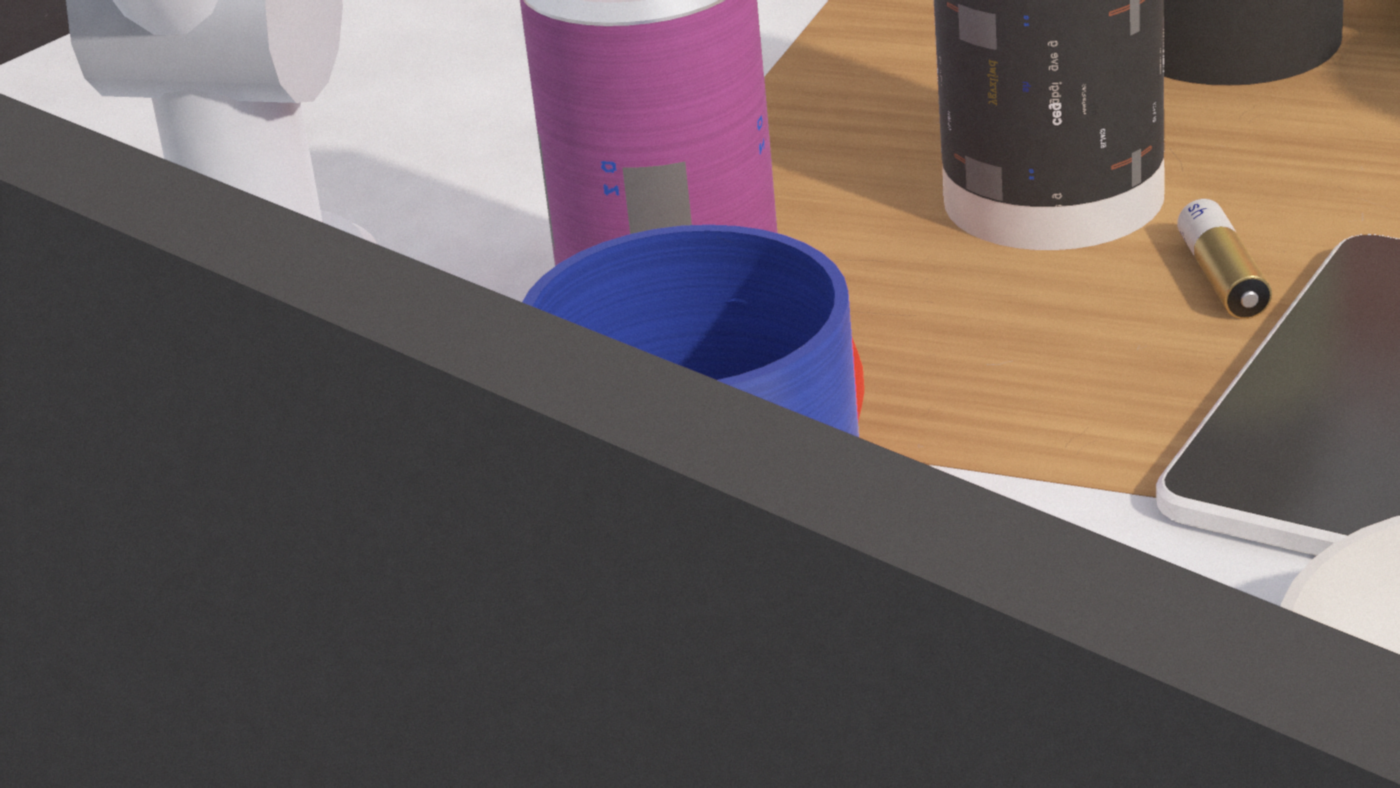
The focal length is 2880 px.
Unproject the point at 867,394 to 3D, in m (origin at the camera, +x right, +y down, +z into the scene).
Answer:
(0.048, 0.000, 0.824)

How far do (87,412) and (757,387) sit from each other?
17.8cm

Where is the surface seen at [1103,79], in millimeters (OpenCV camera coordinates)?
(120, -94, 857)

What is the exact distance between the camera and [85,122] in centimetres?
102.8

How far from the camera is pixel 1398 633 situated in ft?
2.26

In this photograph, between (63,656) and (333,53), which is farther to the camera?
(333,53)

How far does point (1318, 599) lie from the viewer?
678 mm

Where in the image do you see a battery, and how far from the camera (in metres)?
[1224,259], 0.844 metres

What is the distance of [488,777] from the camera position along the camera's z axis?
0.45 m

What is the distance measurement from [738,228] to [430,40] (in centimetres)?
41.0

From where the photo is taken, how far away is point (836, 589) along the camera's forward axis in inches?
14.36

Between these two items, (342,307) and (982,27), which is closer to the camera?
(342,307)

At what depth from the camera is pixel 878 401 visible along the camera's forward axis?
0.82 metres

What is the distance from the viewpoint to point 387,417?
42.0cm

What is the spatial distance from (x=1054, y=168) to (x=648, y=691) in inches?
19.36

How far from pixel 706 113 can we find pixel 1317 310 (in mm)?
186

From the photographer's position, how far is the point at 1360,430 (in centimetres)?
77.1

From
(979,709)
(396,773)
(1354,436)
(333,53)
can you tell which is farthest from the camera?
(333,53)
